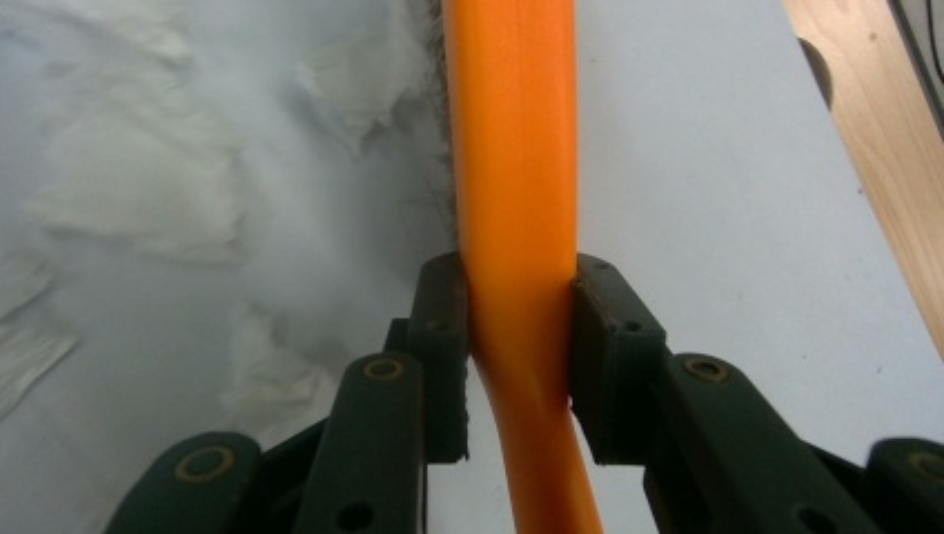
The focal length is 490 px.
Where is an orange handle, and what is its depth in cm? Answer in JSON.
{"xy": [508, 38], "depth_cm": 8.1}
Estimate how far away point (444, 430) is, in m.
0.078
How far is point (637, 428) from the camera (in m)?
0.078
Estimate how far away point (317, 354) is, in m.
0.144
